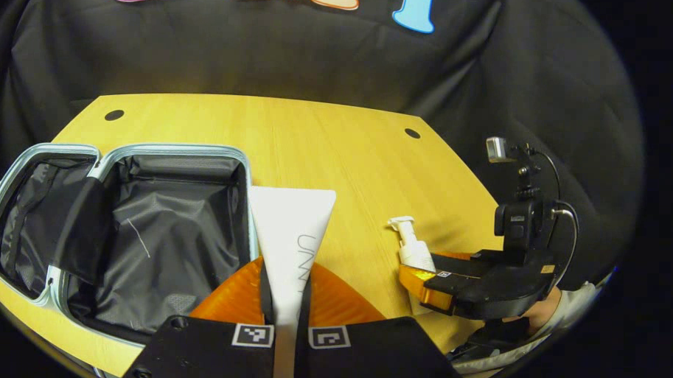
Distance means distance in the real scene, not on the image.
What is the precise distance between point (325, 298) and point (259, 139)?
435 millimetres

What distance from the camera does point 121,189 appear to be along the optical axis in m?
0.247

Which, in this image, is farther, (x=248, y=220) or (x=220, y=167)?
(x=220, y=167)

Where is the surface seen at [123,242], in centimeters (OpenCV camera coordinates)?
(-26.8, 9.2, 20.6)

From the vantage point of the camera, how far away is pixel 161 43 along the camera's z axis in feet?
1.192

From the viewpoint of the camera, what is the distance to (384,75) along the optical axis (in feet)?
2.165

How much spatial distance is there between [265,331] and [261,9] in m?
0.655

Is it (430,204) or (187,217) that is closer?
(187,217)

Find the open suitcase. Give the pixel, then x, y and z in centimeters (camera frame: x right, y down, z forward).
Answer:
[146,242], at (-23.8, 8.9, 22.4)

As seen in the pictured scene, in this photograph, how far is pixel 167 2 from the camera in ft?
0.897

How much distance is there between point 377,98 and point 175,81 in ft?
2.078

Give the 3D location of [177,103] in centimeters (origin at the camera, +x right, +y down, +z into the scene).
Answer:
(-41.0, -25.0, 47.4)

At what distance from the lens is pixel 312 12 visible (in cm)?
43.8

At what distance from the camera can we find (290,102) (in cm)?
62.5

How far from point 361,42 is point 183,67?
50.8 cm

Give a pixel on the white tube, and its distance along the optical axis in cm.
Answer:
(293,228), 13.2 cm

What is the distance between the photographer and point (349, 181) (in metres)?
0.453

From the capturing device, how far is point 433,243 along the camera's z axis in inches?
15.66

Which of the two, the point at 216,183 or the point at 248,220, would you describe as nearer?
the point at 248,220
